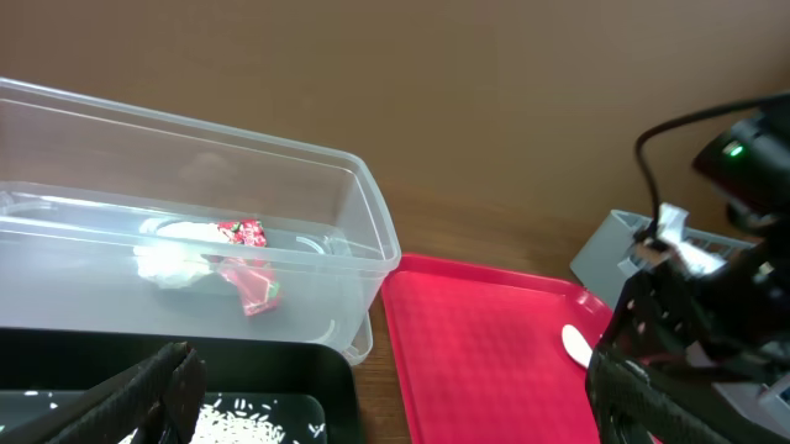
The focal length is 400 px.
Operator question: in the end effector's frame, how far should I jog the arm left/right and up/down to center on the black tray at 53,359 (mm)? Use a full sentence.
To line the gripper up with the black tray at 53,359 in its own frame, it should move 188 mm to the left and 91 mm down.
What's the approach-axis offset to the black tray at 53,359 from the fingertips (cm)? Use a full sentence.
In the pointing direction, the distance still to close between the jaws and the black tray at 53,359 is 9.1 cm.
